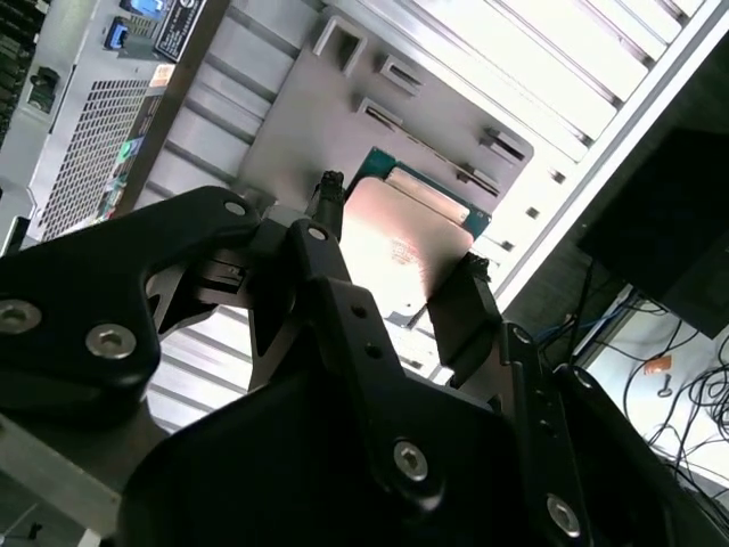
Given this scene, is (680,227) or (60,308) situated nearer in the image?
(60,308)

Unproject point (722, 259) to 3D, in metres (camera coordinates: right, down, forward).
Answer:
(0.803, -0.027, 0.996)

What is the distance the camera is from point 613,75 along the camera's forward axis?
0.390 m

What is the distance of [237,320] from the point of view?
0.455 m

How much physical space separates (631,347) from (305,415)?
1.579 metres

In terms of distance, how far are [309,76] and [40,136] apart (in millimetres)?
209

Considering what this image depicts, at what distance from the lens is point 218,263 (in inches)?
3.97

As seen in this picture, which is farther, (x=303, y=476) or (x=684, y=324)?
(x=684, y=324)

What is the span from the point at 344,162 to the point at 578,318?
117.8 centimetres

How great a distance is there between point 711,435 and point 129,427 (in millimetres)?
2067

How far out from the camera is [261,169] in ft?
1.284

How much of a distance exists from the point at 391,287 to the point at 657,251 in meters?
1.197

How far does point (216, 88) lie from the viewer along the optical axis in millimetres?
369

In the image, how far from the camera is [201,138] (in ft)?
1.257

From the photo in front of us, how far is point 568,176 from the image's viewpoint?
423mm

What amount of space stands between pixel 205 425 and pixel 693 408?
6.287 ft

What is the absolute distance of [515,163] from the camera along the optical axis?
15.09 inches

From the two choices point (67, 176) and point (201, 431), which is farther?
point (67, 176)

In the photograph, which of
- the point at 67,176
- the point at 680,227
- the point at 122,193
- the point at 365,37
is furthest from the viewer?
the point at 680,227

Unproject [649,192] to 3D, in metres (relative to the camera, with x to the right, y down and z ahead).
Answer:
(0.778, -0.215, 1.212)

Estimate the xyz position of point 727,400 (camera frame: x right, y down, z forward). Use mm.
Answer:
(1242, 440, 1521)

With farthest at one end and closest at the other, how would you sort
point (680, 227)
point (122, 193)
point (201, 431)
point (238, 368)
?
point (680, 227)
point (238, 368)
point (122, 193)
point (201, 431)

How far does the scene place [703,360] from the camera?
1.445 metres
